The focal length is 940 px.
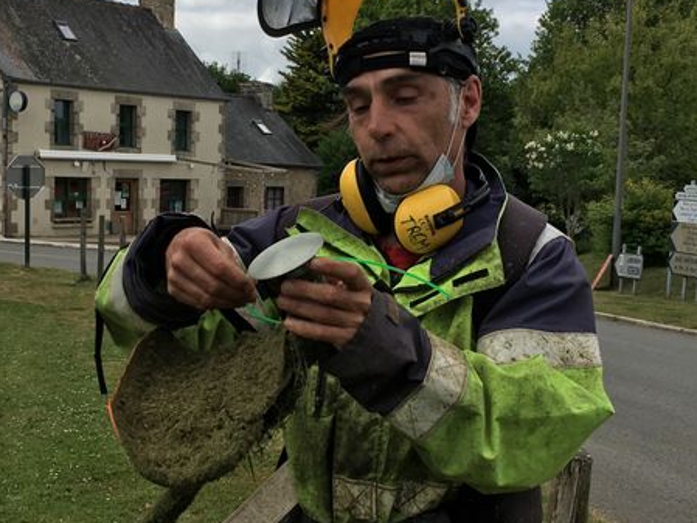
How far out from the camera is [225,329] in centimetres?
212

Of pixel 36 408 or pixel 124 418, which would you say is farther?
pixel 36 408

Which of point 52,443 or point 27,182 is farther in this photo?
point 27,182

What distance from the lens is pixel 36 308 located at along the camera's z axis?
1482 cm

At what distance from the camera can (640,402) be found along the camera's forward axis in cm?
1046

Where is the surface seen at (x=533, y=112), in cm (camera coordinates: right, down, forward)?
(711, -575, 3720)

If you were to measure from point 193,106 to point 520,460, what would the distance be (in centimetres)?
3659

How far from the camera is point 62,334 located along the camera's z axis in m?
12.6

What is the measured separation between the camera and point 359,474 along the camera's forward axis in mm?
2039

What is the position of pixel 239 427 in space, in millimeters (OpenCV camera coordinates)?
(-212, 325, 1830)

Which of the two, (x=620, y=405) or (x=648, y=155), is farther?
(x=648, y=155)

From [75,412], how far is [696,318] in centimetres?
1225

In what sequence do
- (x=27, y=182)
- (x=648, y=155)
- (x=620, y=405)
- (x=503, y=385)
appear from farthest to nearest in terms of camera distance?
(x=648, y=155), (x=27, y=182), (x=620, y=405), (x=503, y=385)

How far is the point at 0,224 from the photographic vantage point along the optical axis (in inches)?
1257

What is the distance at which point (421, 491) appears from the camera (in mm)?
2030

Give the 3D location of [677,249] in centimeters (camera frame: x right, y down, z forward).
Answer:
(700, -26, 2072)

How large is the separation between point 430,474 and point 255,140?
40587mm

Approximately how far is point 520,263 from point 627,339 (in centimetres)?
1357

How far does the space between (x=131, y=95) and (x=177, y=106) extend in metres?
2.24

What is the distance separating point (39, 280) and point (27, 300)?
2.57 meters

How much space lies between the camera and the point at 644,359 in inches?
520

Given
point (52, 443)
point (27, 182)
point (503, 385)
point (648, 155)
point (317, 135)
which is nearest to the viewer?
point (503, 385)

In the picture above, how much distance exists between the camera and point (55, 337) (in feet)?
40.6
